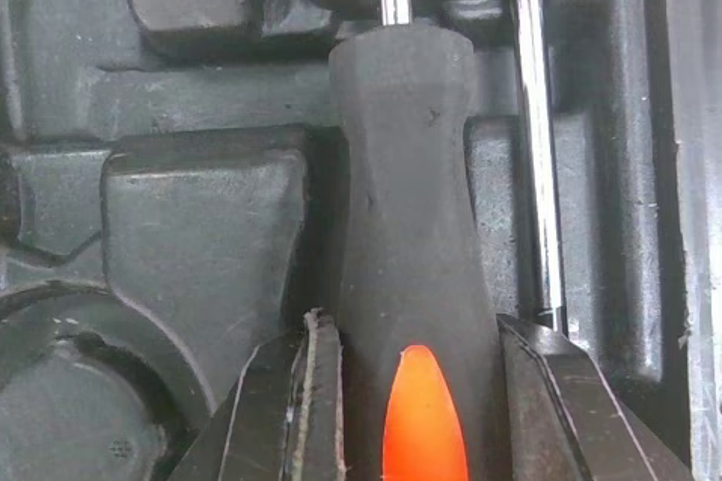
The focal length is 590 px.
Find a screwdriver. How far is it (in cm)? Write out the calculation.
Pixel: (425, 424)
Edges: (342, 276), (481, 271)
Apparent size = √((481 - 342)² + (276 - 271)²) = 139 px
Actual size ≈ 2.0 cm
Distance from the camera = focal length × actual size / apparent size = 590 × 2.0 / 139 = 8.5 cm
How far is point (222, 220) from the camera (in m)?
0.095
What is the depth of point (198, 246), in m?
0.095
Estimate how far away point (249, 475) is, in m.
0.062
